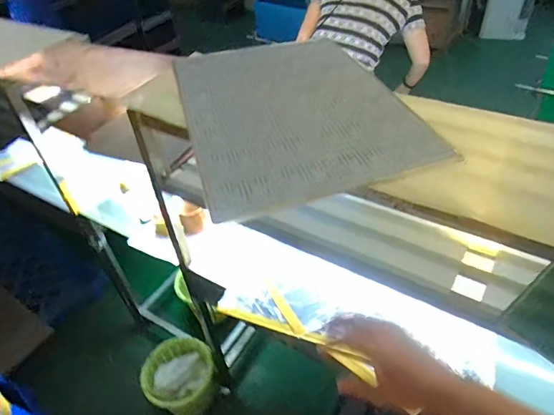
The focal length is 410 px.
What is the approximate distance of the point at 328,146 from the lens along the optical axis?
2.335ft

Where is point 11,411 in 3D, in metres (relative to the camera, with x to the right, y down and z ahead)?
(-0.872, 0.668, 1.345)

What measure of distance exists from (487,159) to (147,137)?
0.693 meters

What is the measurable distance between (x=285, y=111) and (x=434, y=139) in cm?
29.2

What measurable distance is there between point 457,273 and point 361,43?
1229 millimetres

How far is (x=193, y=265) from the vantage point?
3.943 ft

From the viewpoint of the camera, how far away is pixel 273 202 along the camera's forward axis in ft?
2.074

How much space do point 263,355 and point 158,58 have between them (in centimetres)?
124.7

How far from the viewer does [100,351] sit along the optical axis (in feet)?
6.168

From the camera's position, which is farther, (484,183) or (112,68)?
(112,68)

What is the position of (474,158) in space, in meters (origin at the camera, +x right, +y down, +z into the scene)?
(0.326, -0.081, 0.679)

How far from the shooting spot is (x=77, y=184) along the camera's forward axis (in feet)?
4.542

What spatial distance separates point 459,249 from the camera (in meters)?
0.786

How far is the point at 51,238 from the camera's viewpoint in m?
1.927

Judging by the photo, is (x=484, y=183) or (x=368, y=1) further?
(x=368, y=1)

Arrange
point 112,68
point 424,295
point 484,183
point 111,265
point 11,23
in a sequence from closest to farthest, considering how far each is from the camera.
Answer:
point 484,183 → point 424,295 → point 112,68 → point 111,265 → point 11,23

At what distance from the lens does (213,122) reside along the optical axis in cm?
80.2

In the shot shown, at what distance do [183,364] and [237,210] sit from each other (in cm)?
117.8

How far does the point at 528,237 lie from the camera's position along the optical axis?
1.767 ft

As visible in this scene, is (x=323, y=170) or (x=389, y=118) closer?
(x=323, y=170)

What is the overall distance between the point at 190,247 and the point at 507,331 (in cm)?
82.8

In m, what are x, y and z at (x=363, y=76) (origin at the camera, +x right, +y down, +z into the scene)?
(0.189, -0.284, 0.891)

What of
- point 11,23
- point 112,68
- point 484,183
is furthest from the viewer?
point 11,23
